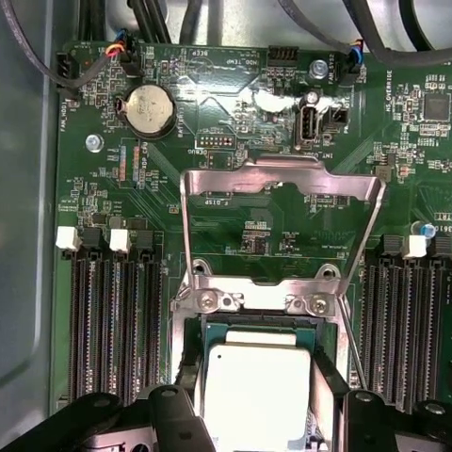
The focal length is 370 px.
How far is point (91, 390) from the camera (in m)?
0.158
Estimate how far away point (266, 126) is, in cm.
15.9
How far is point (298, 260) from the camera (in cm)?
16.0
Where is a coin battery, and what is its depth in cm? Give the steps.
Pixel: (150, 107)
Edge pixels: (130, 88), (168, 132)
Size in the image = sqrt((168 - 130)**2 + (132 - 88)**2) = 58 px
Actual size ~ 2.3 cm
Distance from the camera = focal length * actual size / size in the image = 370 * 2.3 / 58 = 14.7 cm
